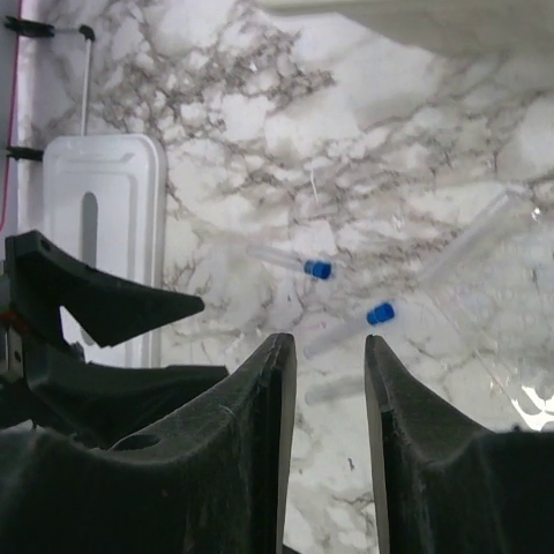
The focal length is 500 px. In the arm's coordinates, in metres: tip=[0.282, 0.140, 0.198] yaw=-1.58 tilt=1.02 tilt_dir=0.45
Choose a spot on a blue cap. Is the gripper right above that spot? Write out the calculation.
Blue cap: at (382, 314)
Where the gripper would land: (521, 310)
Error right in the picture ≈ -0.095 m
Error up in the picture ≈ -0.005 m
Picture right, in the arm's axes = (cos(yaw), sin(yaw)) = (cos(-1.58), sin(-1.58)) = (-0.009, -1.000)
Picture up, in the arm's axes = (-sin(yaw), cos(yaw)) = (1.000, -0.009)
Move = error right × picture right + error up × picture up = -0.095 × (-0.009, -1.000) + (-0.005) × (1.000, -0.009) = (-0.004, 0.095) m
New position = tip + move = (0.282, 0.140) + (-0.004, 0.095) = (0.278, 0.235) m
Length of the move = √((-0.004)² + 0.095²) = 0.095 m
Lined up (within 0.02 m)? 0.095 ≥ 0.02, so no
